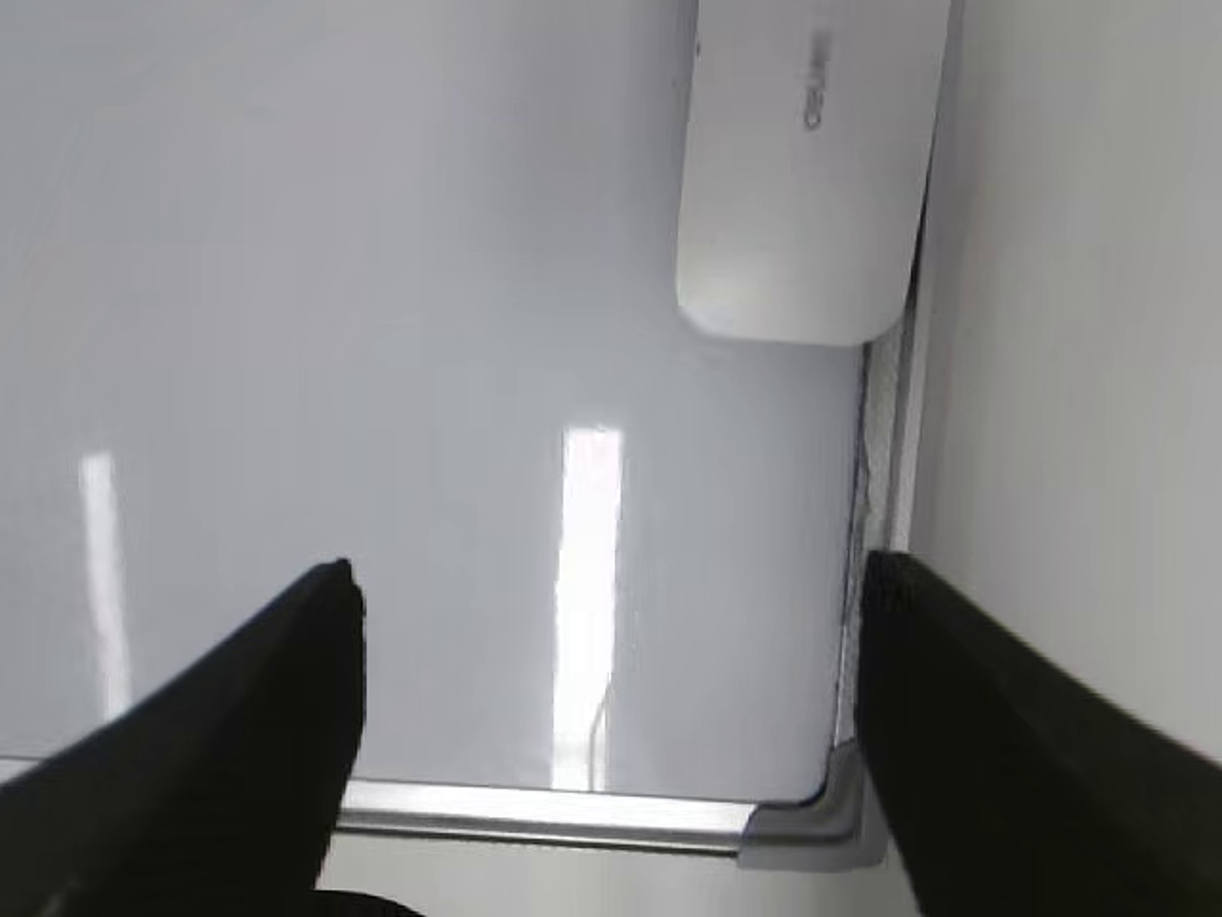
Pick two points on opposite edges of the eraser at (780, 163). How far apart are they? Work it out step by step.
Actual span ≈ 6.1 cm
Edge pixels: (683, 155), (925, 177)
Span in the image = √((925 − 683)² + (177 − 155)²) = 243 px
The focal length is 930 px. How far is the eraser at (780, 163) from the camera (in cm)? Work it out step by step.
Depth = focal length × actual span ÷ span in the image = 930 × 6.1 ÷ 243 = 23.3 cm
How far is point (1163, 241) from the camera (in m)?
0.274
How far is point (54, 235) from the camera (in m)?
0.292
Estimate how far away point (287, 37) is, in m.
0.277
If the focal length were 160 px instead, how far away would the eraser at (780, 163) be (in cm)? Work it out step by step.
Depth = focal length × actual span ÷ span in the image = 160 × 6.1 ÷ 243 = 4.0 cm
